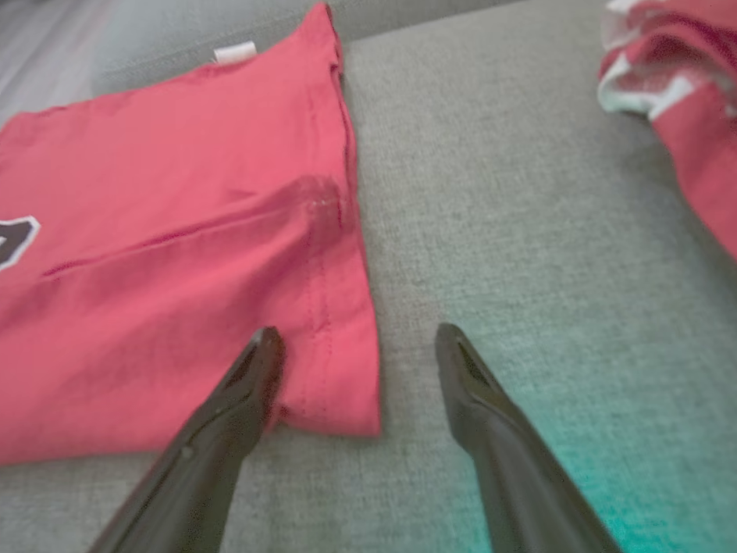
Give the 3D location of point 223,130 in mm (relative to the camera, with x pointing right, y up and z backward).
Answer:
(-68, 69, -183)

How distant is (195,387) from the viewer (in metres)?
0.099

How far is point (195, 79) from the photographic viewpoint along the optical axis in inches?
9.55

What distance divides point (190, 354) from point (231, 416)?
3.6 centimetres

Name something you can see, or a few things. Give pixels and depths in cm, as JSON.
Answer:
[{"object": "garment", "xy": [124, 307], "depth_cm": 11.4}]

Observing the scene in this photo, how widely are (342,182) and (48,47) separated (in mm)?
2063

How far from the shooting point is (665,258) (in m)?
0.106

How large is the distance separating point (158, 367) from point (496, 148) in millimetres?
131

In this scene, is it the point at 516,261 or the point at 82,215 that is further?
the point at 82,215

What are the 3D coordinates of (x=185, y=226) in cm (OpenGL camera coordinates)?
(-5.7, 1.6, -11.8)

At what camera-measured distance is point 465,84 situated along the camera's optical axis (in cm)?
17.2

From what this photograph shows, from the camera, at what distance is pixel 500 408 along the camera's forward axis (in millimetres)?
77

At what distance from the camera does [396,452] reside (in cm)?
8.9

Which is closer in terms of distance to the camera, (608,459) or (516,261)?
(608,459)

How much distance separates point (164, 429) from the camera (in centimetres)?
9.3

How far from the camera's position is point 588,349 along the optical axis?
0.313 ft

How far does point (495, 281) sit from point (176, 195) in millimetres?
127

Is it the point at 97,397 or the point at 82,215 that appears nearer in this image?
the point at 97,397
